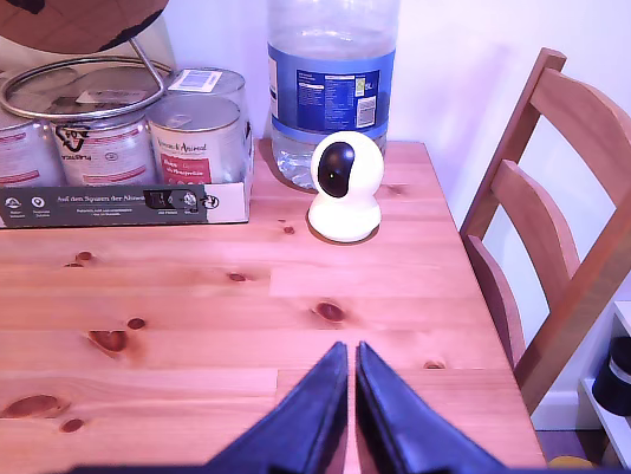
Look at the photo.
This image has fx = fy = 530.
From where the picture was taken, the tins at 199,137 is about 0.574 m away.
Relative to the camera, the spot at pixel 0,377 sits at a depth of 0.446 m.
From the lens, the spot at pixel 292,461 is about 0.078 m away.
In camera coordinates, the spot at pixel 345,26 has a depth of 0.581 m.
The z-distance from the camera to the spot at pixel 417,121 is 0.825 m.
